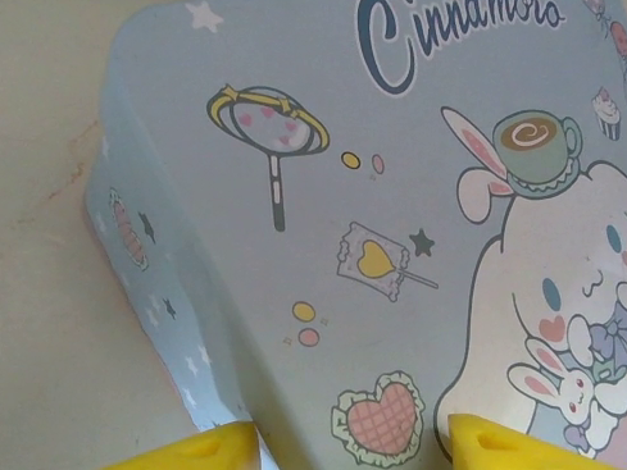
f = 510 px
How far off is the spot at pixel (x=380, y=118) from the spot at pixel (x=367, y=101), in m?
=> 0.004 m
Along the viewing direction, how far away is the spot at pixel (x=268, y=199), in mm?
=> 87 mm
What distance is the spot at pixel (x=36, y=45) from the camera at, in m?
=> 0.144 m
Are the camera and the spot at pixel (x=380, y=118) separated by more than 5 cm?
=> yes
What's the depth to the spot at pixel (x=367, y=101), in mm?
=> 104 mm
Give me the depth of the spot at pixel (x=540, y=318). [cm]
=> 10.8 cm
